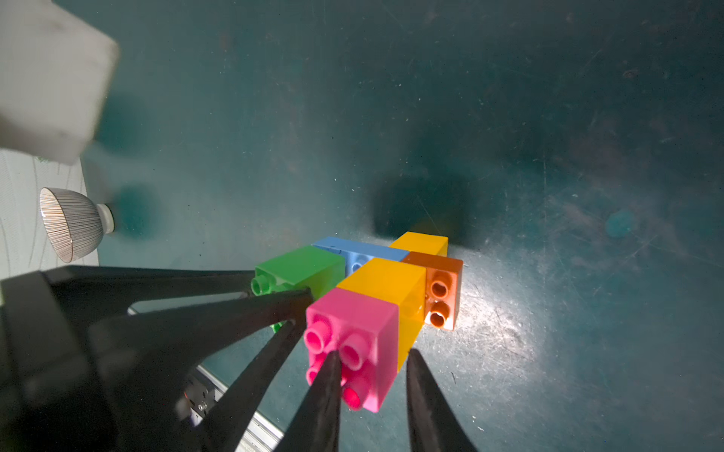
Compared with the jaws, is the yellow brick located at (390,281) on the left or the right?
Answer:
right
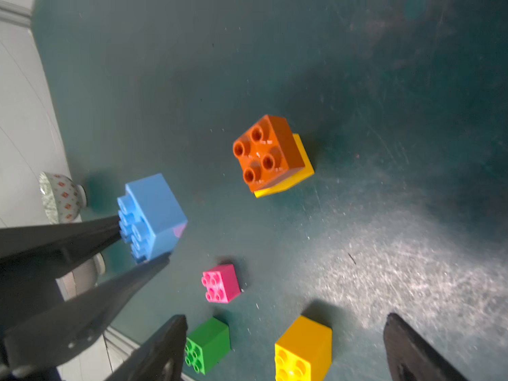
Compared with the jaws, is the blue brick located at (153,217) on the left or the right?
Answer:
left
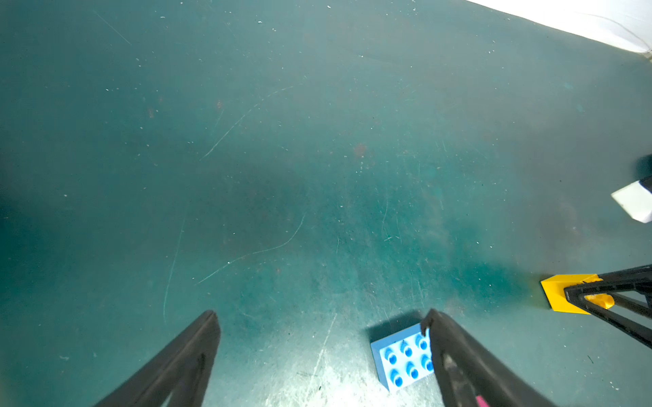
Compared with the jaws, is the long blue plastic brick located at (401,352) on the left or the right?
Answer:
right
